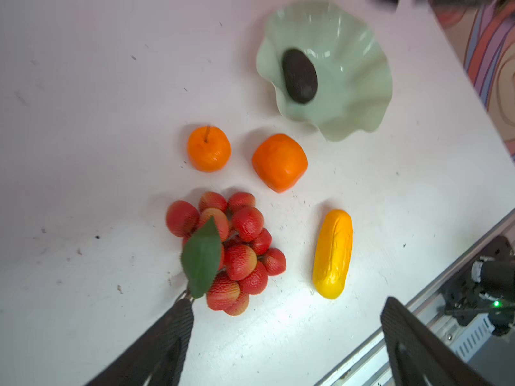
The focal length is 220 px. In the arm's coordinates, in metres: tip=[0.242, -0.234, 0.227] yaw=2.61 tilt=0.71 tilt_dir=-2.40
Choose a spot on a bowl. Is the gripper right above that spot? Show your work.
Bowl: at (313, 27)
Where the gripper would land: (247, 268)
Offset right in the image ≈ 0.102 m
Offset up in the image ≈ 0.361 m
Image right, in the arm's axes = (cos(yaw), sin(yaw)) = (cos(2.61), sin(2.61)) = (-0.862, 0.507)
Image up, in the arm's axes = (-sin(yaw), cos(yaw)) = (-0.507, -0.862)
Move = offset right · image right + offset up · image up = 0.102 · (-0.862, 0.507) + 0.361 · (-0.507, -0.862) = (-0.271, -0.259) m
Target = tip + move = (0.242, -0.234) + (-0.271, -0.259) = (-0.029, -0.493) m
Distance to move = √((-0.271)² + (-0.259)²) = 0.375 m
Lined up (within 0.02 m)? 0.375 ≥ 0.02, so no
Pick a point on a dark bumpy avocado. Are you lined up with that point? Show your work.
Dark bumpy avocado: at (298, 68)
Where the gripper would land: (247, 268)
Offset right in the image ≈ 0.071 m
Offset up in the image ≈ 0.274 m
Image right, in the arm's axes = (cos(yaw), sin(yaw)) = (cos(2.61), sin(2.61)) = (-0.862, 0.507)
Image up, in the arm's axes = (-sin(yaw), cos(yaw)) = (-0.507, -0.862)
Move = offset right · image right + offset up · image up = 0.071 · (-0.862, 0.507) + 0.274 · (-0.507, -0.862) = (-0.200, -0.200) m
Target = tip + move = (0.242, -0.234) + (-0.200, -0.200) = (0.042, -0.434) m
Distance to move = √((-0.200)² + (-0.200)²) = 0.283 m
Lined up (within 0.02 m)? 0.283 ≥ 0.02, so no
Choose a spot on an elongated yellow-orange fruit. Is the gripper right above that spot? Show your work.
Elongated yellow-orange fruit: at (334, 244)
Where the gripper would land: (247, 268)
Offset right in the image ≈ 0.124 m
Offset up in the image ≈ 0.023 m
Image right, in the arm's axes = (cos(yaw), sin(yaw)) = (cos(2.61), sin(2.61)) = (-0.862, 0.507)
Image up, in the arm's axes = (-sin(yaw), cos(yaw)) = (-0.507, -0.862)
Move = offset right · image right + offset up · image up = 0.124 · (-0.862, 0.507) + 0.023 · (-0.507, -0.862) = (-0.119, 0.043) m
Target = tip + move = (0.242, -0.234) + (-0.119, 0.043) = (0.123, -0.191) m
Distance to move = √((-0.119)² + 0.043²) = 0.127 m
Lined up (within 0.02 m)? 0.127 ≥ 0.02, so no
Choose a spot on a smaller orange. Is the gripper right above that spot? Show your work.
Smaller orange: at (208, 142)
Where the gripper would land: (247, 268)
Offset right in the image ≈ -0.054 m
Offset up in the image ≈ 0.147 m
Image right, in the arm's axes = (cos(yaw), sin(yaw)) = (cos(2.61), sin(2.61)) = (-0.862, 0.507)
Image up, in the arm's axes = (-sin(yaw), cos(yaw)) = (-0.507, -0.862)
Move = offset right · image right + offset up · image up = -0.054 · (-0.862, 0.507) + 0.147 · (-0.507, -0.862) = (-0.028, -0.154) m
Target = tip + move = (0.242, -0.234) + (-0.028, -0.154) = (0.214, -0.388) m
Distance to move = √((-0.028)² + (-0.154)²) = 0.157 m
Lined up (within 0.02 m)? 0.157 ≥ 0.02, so no
